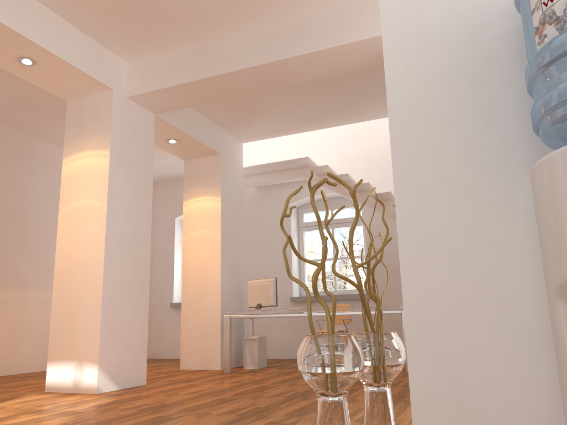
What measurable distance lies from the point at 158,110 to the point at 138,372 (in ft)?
9.38

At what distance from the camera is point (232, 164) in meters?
7.40

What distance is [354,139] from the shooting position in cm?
842

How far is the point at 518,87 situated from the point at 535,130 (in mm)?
314

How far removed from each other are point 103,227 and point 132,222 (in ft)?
1.29

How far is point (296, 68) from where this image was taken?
4.78 m

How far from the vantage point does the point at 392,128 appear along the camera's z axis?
1483 millimetres

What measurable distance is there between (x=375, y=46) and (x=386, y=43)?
3.08 m

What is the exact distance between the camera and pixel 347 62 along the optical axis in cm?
469

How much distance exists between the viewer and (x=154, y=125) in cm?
569

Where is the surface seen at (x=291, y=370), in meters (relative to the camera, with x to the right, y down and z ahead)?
(0.10, 1.98, 6.14)

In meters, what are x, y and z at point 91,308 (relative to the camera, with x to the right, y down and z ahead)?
(-1.82, 0.91, 4.65)

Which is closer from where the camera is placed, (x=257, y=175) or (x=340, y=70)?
(x=340, y=70)

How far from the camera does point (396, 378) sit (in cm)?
497

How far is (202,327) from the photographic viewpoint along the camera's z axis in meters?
6.67

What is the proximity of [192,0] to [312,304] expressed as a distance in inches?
207

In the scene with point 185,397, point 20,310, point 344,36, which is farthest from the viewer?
point 20,310

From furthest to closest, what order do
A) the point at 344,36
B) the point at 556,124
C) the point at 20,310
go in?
the point at 20,310, the point at 344,36, the point at 556,124

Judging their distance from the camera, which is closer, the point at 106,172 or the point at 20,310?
the point at 106,172

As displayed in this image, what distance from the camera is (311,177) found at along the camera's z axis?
5.31 ft

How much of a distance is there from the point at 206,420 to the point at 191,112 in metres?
4.38

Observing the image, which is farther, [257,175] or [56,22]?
[257,175]

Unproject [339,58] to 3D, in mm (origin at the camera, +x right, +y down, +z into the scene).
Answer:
(528, -1445, 4617)
